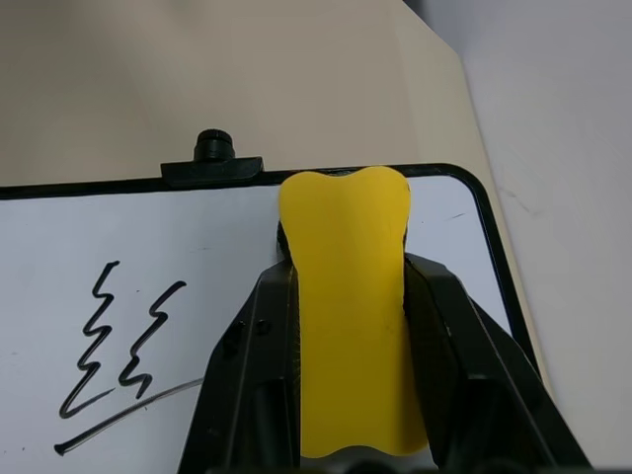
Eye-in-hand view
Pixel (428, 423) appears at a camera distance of 7.4 centimeters.
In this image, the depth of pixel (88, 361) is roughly 9.7 centimeters.
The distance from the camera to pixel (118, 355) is 9.9 centimeters.
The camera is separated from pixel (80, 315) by 10.0 centimeters.
